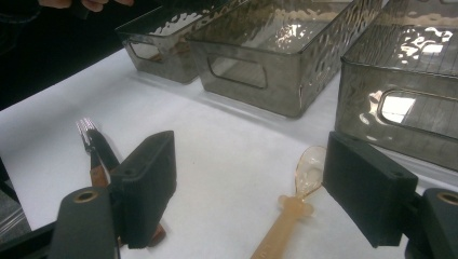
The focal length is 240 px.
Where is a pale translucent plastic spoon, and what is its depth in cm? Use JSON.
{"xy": [298, 209], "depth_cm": 17.2}
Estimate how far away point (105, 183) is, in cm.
22.9
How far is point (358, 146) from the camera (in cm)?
8.3
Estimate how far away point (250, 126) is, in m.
0.262
